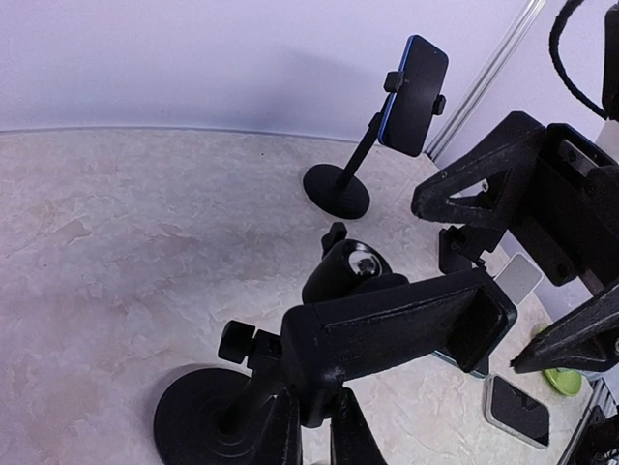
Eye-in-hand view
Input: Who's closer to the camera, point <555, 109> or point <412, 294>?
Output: point <412, 294>
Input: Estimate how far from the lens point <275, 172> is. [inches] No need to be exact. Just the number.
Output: 20
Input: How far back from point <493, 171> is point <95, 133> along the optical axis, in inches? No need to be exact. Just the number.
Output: 11
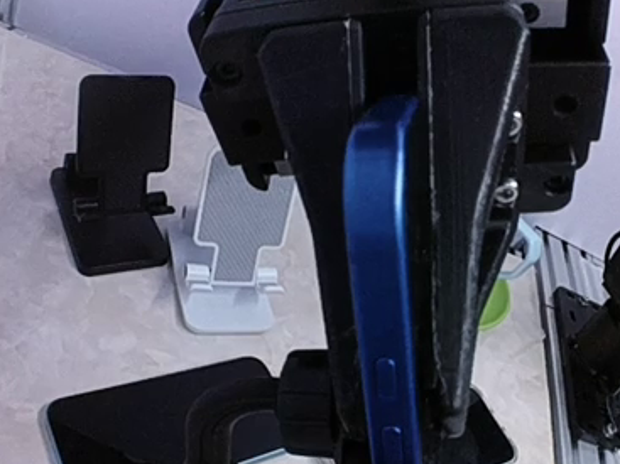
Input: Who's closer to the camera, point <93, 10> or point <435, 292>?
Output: point <435, 292>
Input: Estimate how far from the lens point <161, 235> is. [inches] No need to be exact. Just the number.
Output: 17
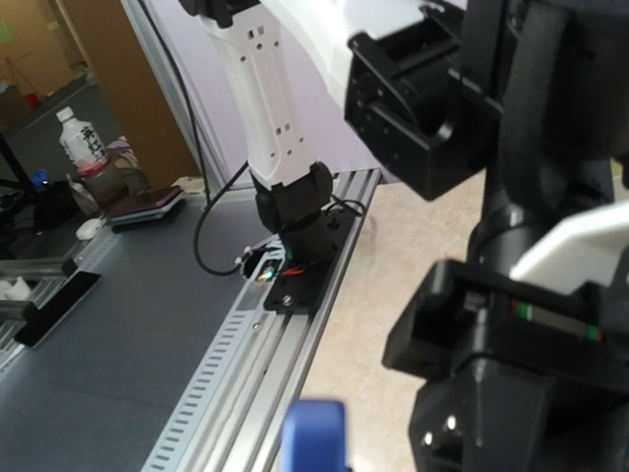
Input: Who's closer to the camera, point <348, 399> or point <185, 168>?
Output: point <348, 399>
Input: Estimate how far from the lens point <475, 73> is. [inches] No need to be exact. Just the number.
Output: 7
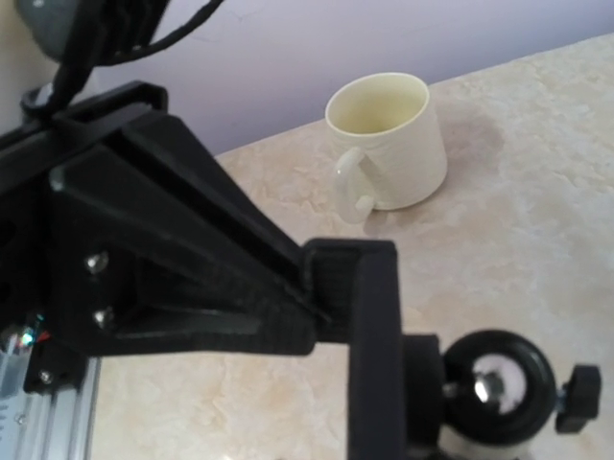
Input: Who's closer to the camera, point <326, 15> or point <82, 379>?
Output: point <82, 379>
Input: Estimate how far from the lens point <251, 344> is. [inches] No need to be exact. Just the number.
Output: 5
